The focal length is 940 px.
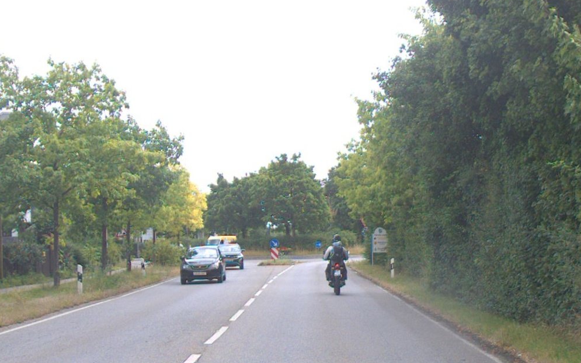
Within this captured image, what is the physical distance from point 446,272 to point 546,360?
44.7ft

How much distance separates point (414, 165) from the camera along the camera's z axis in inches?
1005

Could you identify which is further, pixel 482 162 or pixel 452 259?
pixel 452 259

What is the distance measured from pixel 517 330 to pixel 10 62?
2313 centimetres

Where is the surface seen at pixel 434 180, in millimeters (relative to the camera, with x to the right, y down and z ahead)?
(3682, -17, 23918)

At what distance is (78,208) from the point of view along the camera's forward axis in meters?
40.9

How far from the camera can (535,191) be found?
15.9m

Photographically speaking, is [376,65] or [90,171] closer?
[376,65]

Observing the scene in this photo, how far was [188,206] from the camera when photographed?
196 ft

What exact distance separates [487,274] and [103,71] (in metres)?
18.5

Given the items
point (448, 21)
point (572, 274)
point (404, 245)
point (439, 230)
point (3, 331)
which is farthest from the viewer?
point (404, 245)

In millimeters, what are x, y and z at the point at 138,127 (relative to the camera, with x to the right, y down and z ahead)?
(-6722, -2263, 42216)

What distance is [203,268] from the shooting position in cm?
3787

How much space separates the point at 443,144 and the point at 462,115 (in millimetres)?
2371

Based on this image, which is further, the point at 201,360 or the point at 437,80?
the point at 437,80

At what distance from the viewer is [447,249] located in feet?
81.4

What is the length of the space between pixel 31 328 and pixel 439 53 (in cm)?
938

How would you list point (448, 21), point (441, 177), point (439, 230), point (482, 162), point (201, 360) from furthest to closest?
point (439, 230)
point (441, 177)
point (482, 162)
point (448, 21)
point (201, 360)

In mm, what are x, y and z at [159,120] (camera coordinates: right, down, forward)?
(-5771, -2547, 42304)

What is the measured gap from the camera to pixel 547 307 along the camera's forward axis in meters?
15.8

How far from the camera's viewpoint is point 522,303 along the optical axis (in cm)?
1745

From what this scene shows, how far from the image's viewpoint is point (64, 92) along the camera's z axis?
34757mm

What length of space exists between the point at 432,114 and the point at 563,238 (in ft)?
29.8
